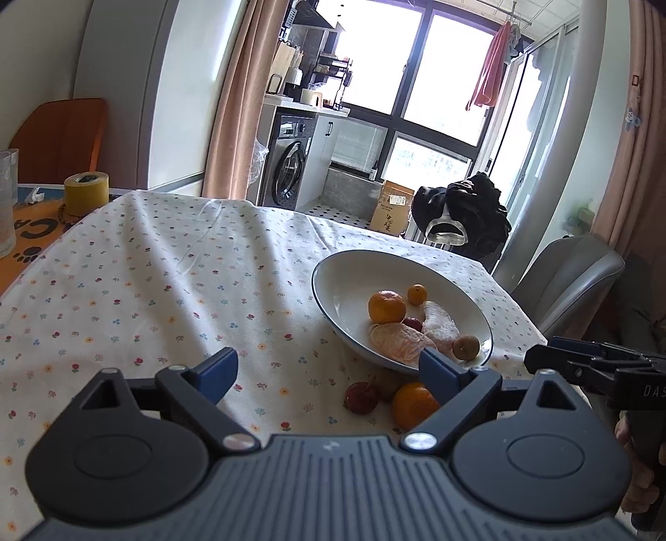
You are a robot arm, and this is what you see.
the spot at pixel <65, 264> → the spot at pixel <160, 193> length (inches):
10
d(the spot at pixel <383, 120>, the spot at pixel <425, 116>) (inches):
15
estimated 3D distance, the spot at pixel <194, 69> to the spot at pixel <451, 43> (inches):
93
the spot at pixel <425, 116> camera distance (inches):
95
